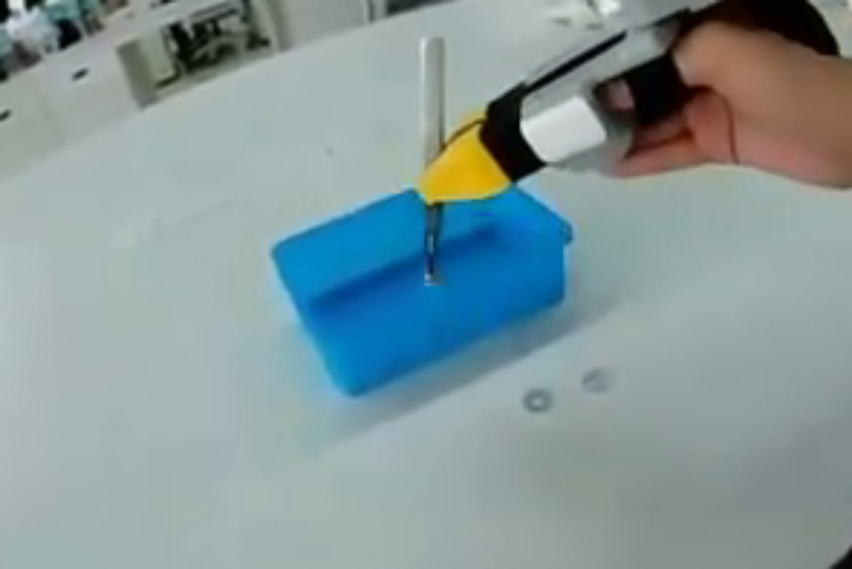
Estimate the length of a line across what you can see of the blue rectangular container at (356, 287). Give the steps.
Real size ≈ 18.8 cm
Edges: (304, 325), (555, 214)
Size in the image = sqrt((555 - 304)^2 + (325 - 214)^2) = 274 px
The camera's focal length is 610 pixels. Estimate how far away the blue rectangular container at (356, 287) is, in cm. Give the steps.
Distance = focal length * real size / size in the image = 610 * 18.8 / 274 = 41.9 cm
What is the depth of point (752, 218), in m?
0.419
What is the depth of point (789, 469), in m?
0.266
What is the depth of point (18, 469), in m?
0.383
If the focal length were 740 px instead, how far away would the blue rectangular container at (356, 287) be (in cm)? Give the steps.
Distance = focal length * real size / size in the image = 740 * 18.8 / 274 = 50.8 cm
